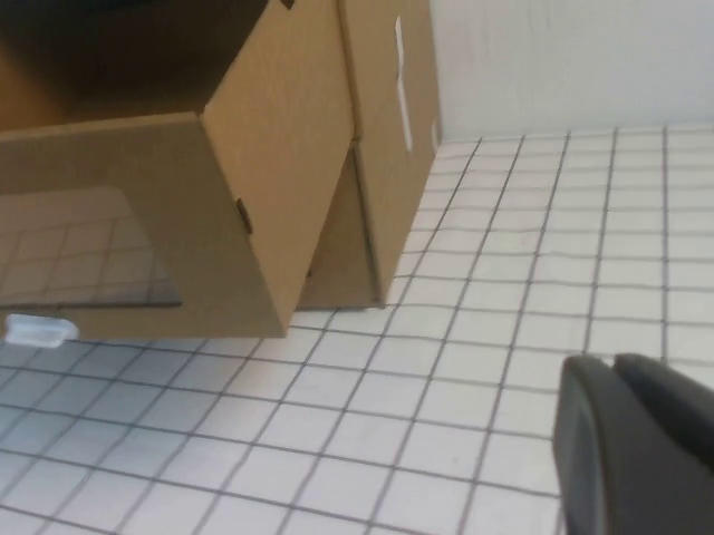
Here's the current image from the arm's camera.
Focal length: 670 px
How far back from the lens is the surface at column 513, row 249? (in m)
about 0.569 m
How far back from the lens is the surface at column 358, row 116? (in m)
about 0.445 m
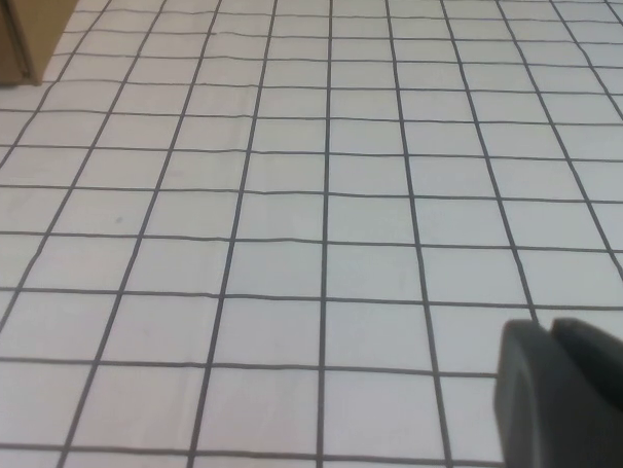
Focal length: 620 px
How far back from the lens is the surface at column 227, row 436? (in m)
about 0.237 m
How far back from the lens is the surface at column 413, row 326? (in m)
about 0.277 m
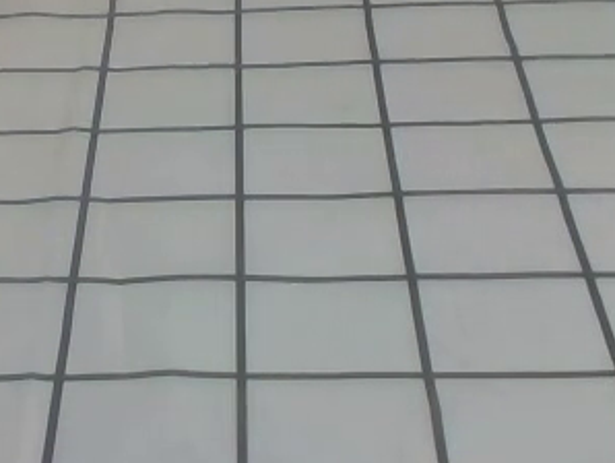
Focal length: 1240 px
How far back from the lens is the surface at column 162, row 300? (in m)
about 0.343 m
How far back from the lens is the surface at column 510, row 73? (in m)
about 0.440 m
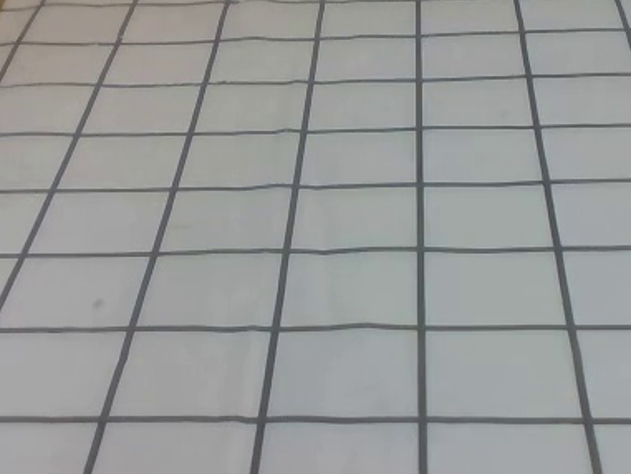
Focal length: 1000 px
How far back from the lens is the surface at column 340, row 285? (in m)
about 0.338 m
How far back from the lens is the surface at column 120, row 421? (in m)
about 0.298 m
